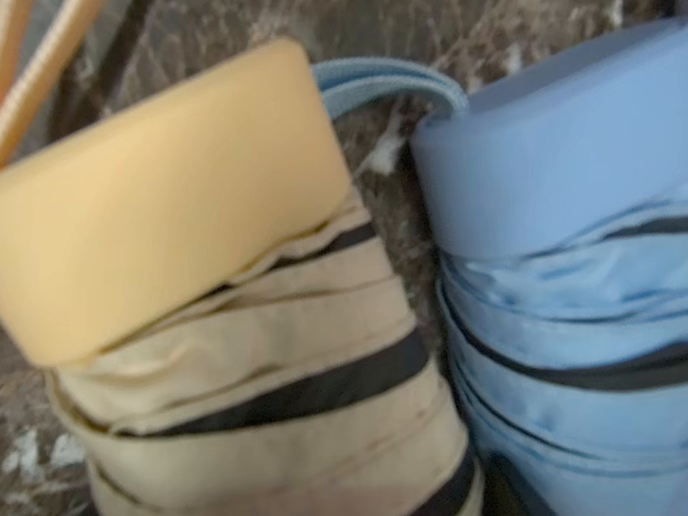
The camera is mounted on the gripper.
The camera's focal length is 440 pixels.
Would turning the camera to the right make the blue umbrella at pixel (605, 323) drift toward the edge of the frame? Answer: No.
To close the gap between the blue umbrella at pixel (605, 323) and the beige umbrella at pixel (262, 425) by moving only the blue umbrella at pixel (605, 323), which way should the arm slide it in the image, left or right? Answer: Left.
